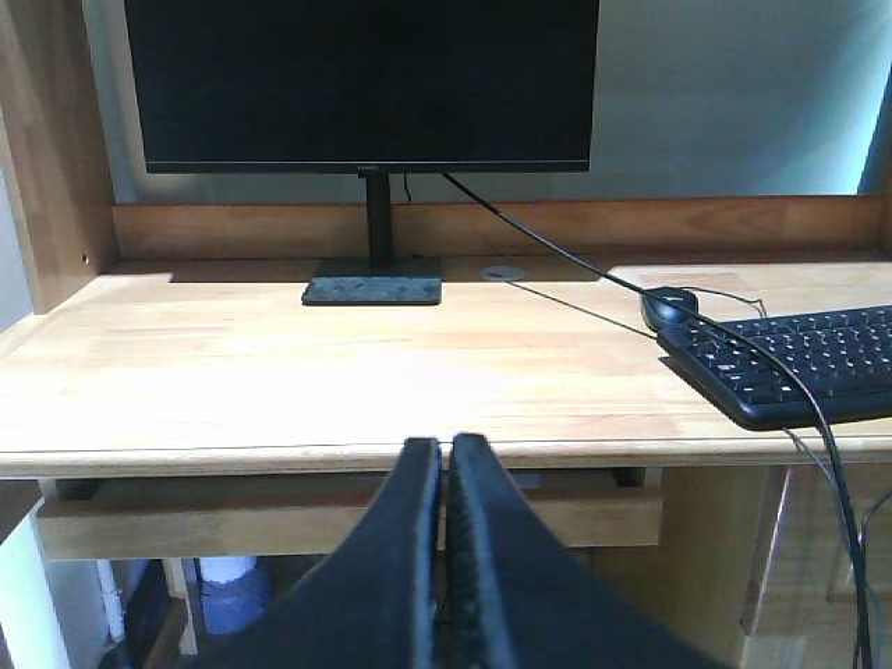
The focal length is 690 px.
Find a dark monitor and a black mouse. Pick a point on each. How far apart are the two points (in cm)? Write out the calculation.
Dark monitor: at (363, 84), depth ≈ 79.0 cm
Black mouse: at (673, 304), depth ≈ 73.6 cm
Difference in the image plane ≈ 41.9 cm
Depth difference = 79.0 - 73.6 = 5.4 cm
Total distance = sqrt(difference in the image plane^2 + depth difference^2) = sqrt(41.9^2 + 5.4^2) = 42.2 cm
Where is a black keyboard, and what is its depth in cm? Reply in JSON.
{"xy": [809, 363], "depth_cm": 61.4}
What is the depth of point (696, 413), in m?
0.588
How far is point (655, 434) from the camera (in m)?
0.560
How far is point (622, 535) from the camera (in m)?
0.589
